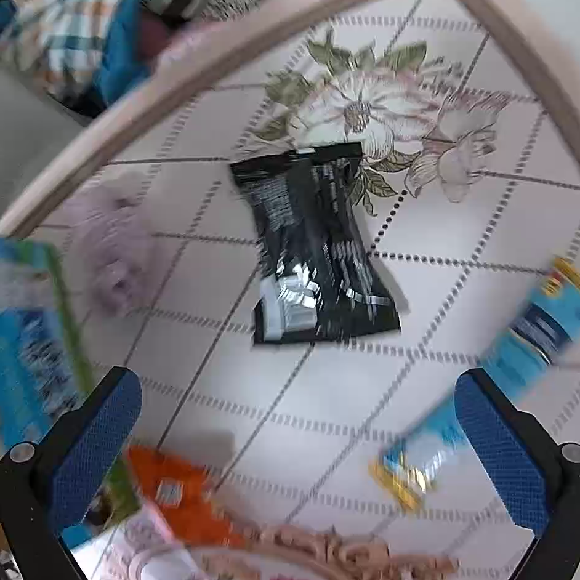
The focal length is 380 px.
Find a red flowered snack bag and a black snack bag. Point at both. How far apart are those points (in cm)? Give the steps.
Red flowered snack bag: pixel (174, 484), depth: about 21.2 cm
Black snack bag: pixel (321, 290), depth: about 21.4 cm
Difference across the image: about 16.3 cm
Depth difference = 21.4 - 21.2 = 0.2 cm
Total distance = sqrt(difference across the image^2 + depth difference^2) = sqrt(16.3^2 + 0.2^2) = 16.3 cm
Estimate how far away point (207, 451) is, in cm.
24.8
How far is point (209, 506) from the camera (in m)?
0.221
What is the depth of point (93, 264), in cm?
23.1
